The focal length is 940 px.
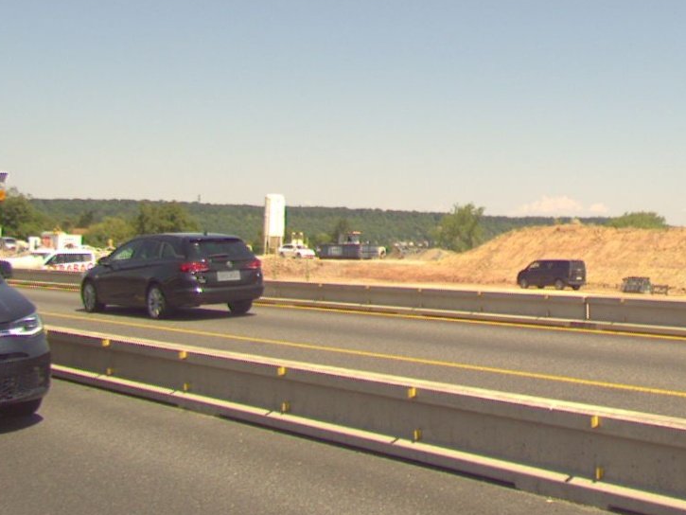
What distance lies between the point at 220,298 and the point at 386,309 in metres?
3.05

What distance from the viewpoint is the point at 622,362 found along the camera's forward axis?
34.1 ft

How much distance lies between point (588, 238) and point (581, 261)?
11.5 ft

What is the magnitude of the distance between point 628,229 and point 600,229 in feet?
8.47

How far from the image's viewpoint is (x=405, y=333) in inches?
553

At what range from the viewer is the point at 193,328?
1637cm

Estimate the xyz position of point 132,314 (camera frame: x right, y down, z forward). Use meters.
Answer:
(-3.87, 1.04, 19.38)

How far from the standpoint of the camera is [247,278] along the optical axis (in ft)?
54.6

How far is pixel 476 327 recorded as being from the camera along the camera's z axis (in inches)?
584

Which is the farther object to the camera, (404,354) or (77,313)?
(77,313)

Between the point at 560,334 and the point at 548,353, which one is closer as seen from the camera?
the point at 548,353

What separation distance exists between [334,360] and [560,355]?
2.65 metres

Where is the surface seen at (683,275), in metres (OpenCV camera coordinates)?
(22.17, 1.28, 58.95)

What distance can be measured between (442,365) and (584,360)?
1667 mm

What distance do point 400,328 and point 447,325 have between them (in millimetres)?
751

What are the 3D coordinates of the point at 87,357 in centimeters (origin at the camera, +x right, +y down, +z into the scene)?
(-248, 96, 1028)

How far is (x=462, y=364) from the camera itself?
10.6m

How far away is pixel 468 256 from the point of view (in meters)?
79.5

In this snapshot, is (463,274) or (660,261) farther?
(463,274)

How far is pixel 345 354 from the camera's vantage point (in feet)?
38.7

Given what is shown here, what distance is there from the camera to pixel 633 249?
6621 cm

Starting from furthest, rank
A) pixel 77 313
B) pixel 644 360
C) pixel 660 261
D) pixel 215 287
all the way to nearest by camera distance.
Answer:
pixel 660 261 → pixel 77 313 → pixel 215 287 → pixel 644 360

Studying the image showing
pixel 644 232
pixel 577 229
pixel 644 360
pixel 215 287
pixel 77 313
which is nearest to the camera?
pixel 644 360
